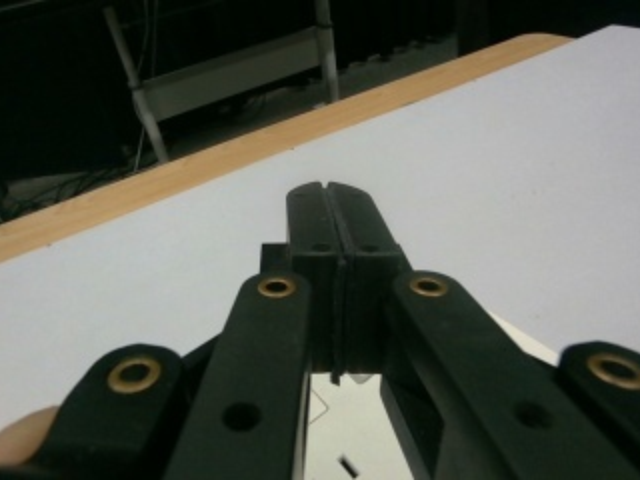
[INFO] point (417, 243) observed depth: 26.3 centimetres
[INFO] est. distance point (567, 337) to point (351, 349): 15.3 centimetres
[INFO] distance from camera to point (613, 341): 19.7 centimetres
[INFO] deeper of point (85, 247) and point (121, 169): Point (121, 169)
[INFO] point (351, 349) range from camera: 9.2 centimetres
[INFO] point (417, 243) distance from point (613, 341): 10.6 centimetres
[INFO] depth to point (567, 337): 20.2 centimetres
